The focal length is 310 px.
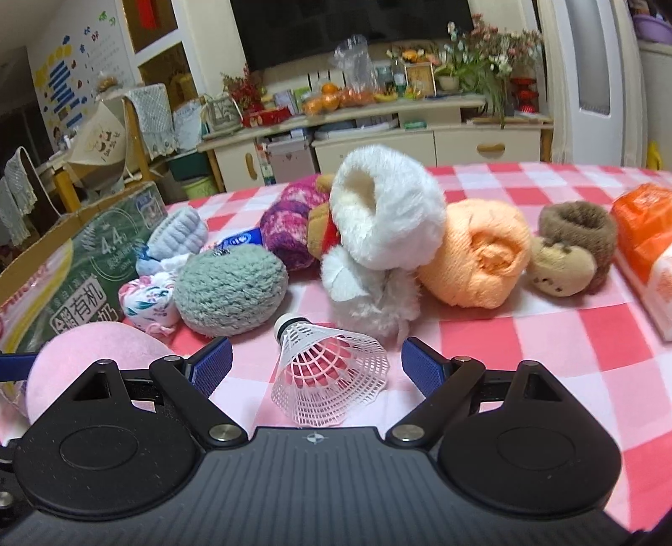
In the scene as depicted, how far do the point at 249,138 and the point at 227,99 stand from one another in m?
0.322

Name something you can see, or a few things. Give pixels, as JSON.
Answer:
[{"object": "white plastic shuttlecock", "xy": [330, 369]}]

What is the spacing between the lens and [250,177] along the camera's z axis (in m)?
1.469

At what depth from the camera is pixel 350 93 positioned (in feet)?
3.789

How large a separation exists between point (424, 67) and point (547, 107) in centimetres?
64.5

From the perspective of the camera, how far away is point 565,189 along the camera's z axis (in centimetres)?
24.7

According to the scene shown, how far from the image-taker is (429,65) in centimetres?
110.3

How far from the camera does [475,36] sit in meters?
0.993

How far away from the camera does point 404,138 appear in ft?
3.880

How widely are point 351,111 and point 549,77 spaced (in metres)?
0.919

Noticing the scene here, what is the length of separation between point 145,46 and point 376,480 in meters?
2.257

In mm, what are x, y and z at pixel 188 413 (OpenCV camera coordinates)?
(-31, 34, 63)

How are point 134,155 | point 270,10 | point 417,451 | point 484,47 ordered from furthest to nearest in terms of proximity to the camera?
point 134,155, point 270,10, point 484,47, point 417,451

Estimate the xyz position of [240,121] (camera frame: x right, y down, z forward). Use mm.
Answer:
(-397, -729, 1410)

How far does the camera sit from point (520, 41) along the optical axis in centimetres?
89.4

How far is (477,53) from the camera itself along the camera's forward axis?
3.345ft

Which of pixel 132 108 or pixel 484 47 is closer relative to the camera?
pixel 484 47

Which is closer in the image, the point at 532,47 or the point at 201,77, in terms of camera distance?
the point at 532,47
